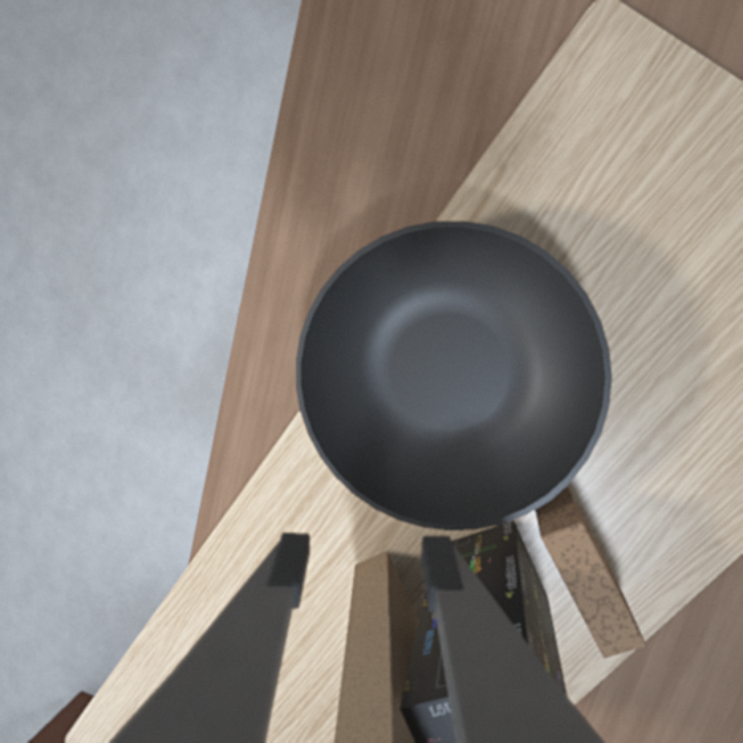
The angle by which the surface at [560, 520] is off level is 90°.
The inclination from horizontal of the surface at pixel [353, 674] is 90°.
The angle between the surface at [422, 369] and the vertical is 90°.
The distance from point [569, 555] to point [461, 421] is 88 millimeters.
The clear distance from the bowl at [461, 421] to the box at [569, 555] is 9 millimeters.
